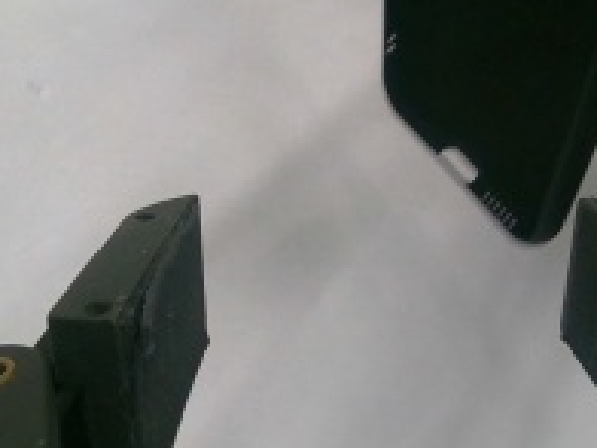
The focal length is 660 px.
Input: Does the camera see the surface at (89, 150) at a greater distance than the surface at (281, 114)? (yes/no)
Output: No.
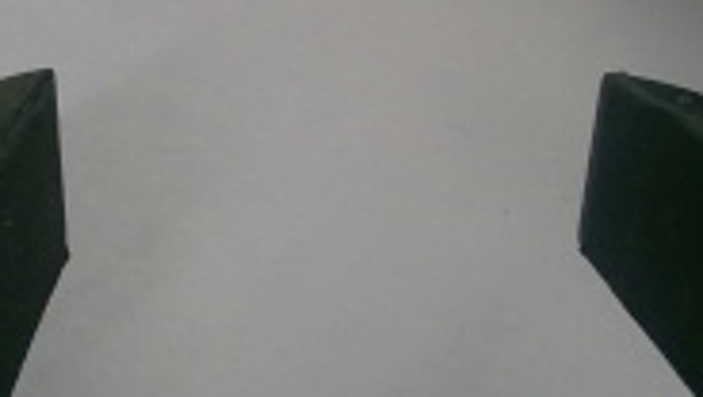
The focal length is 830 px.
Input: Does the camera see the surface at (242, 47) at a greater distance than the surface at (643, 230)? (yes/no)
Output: Yes.
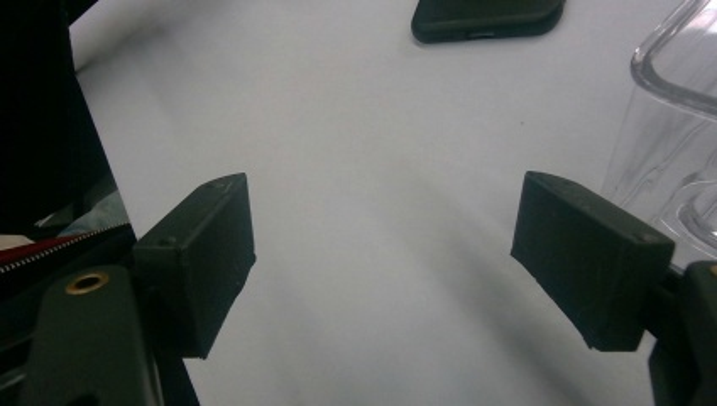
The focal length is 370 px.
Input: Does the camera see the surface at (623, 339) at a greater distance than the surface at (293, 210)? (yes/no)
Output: No.
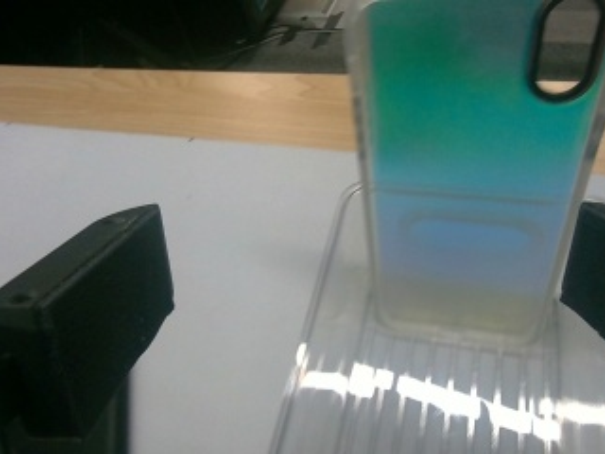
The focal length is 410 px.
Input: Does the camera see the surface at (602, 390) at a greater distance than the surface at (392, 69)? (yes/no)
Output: Yes.
